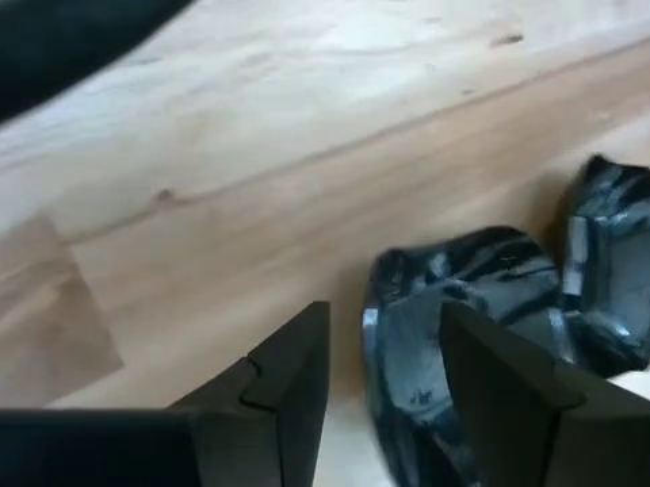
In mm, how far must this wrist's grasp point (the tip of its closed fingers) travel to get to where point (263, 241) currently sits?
40

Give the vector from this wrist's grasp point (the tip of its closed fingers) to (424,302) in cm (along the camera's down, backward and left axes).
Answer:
(-0.4, -1.0, -1.1)

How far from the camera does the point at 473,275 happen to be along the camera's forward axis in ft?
0.411

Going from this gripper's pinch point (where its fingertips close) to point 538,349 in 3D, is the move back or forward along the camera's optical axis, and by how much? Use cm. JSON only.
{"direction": "back", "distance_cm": 3.3}

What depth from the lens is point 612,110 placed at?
0.191m

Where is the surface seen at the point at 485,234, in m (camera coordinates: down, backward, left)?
(-0.003, -0.130, -0.049)

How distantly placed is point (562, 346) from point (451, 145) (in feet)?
0.251

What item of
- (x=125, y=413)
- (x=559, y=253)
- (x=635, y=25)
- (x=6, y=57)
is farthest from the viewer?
(x=635, y=25)

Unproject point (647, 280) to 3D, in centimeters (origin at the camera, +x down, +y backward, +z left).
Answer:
(1.6, -17.6, -13.6)

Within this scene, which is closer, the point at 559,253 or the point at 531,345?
the point at 531,345

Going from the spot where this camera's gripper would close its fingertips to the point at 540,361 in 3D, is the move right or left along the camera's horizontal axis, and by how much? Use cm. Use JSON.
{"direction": "right", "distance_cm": 2.0}

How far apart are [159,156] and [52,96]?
0.023 metres

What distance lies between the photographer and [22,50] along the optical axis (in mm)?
91

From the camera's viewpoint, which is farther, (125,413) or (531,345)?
(531,345)

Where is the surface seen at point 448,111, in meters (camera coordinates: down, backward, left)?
(-0.044, -0.145, -0.042)

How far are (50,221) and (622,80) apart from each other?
227 mm

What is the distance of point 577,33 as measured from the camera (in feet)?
0.567

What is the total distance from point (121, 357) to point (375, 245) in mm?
77

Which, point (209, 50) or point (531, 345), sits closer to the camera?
point (531, 345)

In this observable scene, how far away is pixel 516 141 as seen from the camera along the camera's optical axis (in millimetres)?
163

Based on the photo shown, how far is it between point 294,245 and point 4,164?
2.64 inches

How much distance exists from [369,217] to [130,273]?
6.8cm

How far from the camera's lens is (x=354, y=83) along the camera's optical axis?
12.7cm

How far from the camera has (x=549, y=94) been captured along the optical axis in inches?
6.63

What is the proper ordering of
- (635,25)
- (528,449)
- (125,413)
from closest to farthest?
1. (125,413)
2. (528,449)
3. (635,25)

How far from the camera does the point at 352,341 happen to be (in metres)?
0.138

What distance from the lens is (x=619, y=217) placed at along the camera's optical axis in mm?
163
